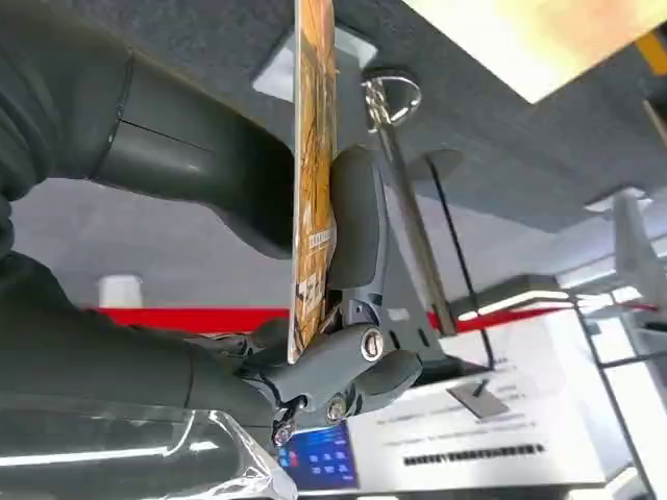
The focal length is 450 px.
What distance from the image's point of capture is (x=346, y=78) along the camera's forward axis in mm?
1342

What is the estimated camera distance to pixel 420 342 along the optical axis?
41.16 inches

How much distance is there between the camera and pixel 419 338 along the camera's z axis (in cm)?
105.6

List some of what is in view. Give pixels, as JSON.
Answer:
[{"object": "card", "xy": [315, 156]}]

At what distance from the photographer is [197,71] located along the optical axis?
4.583 ft

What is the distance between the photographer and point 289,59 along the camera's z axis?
54.94 inches
